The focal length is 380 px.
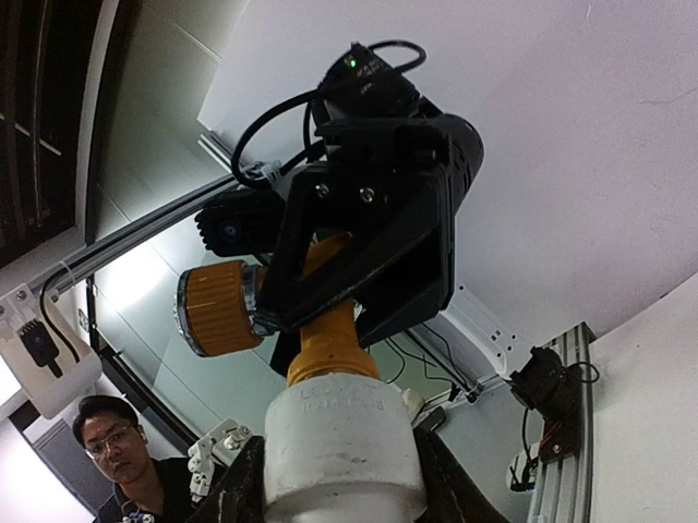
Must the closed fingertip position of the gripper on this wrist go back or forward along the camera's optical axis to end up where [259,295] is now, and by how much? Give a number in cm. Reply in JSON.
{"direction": "forward", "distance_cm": 3.6}

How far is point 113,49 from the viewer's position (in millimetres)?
1267

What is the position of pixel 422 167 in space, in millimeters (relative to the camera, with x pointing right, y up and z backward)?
(32, 37, -142)

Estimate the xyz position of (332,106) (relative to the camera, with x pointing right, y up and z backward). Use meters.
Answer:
(-0.006, 0.098, -0.222)

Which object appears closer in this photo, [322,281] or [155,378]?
[322,281]

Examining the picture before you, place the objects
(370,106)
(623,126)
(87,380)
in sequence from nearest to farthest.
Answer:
(370,106) → (87,380) → (623,126)

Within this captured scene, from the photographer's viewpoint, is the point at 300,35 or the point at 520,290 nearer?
the point at 300,35

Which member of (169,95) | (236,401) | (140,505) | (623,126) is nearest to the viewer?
(623,126)

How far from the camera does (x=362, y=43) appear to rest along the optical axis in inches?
23.17

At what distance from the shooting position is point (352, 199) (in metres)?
0.152

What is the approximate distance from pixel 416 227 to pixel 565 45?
55.2 cm

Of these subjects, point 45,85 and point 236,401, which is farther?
point 236,401

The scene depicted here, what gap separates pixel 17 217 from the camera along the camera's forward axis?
63.03 inches

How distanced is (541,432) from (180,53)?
1564 mm

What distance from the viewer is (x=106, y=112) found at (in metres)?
1.517

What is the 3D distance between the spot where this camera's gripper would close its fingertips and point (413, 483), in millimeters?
27

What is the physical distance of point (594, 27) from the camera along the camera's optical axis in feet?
1.331

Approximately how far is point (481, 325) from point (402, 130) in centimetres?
44.4

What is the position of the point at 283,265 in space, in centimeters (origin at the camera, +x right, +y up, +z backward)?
(-2.1, -0.1, -13.6)

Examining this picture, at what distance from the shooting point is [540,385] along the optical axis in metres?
0.486

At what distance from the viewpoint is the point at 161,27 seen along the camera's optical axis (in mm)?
1145

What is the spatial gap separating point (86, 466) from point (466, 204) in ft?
14.562

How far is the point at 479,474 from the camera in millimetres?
590

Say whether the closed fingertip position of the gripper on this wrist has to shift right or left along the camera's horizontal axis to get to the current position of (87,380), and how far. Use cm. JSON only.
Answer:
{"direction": "left", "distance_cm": 31.5}

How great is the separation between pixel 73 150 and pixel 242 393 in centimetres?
177.6

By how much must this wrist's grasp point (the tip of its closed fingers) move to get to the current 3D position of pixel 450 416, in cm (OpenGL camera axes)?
(26.7, -32.8, -74.8)

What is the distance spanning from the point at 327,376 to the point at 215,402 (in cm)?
266.1
